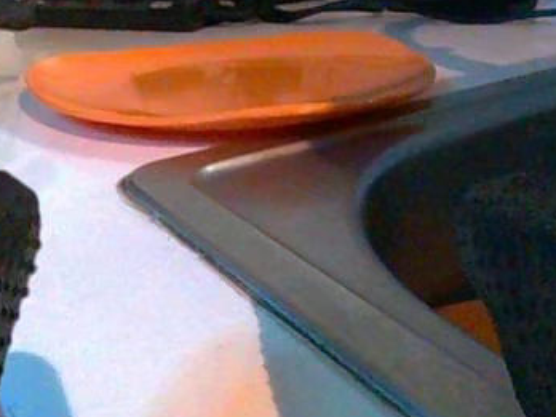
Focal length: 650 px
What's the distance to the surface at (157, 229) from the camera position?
About 229 mm.
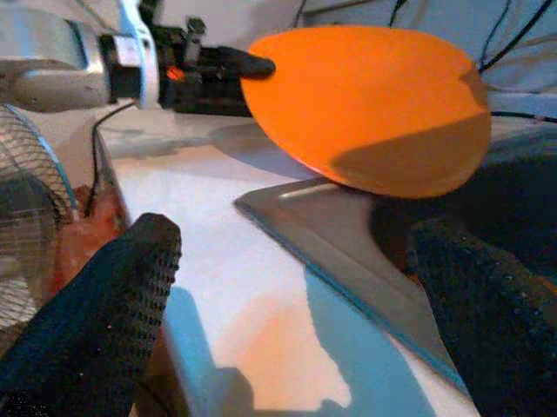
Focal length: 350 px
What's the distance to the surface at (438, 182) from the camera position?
About 262 mm.
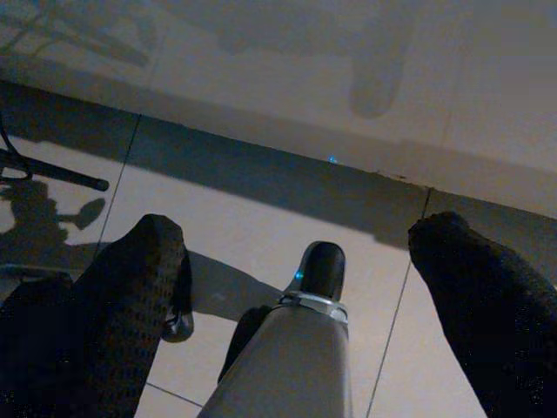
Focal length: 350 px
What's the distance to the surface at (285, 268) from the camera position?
About 601 mm.
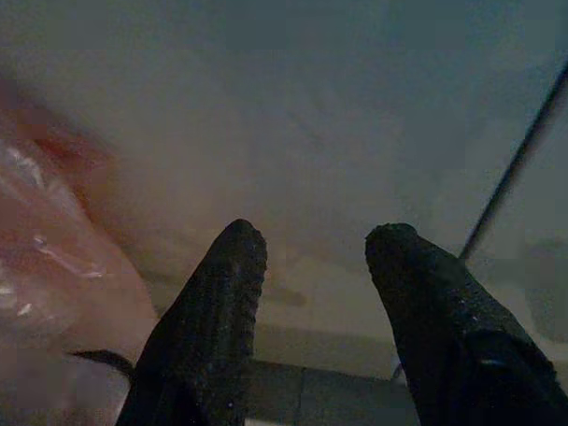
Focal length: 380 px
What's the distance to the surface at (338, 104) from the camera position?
About 166 mm.
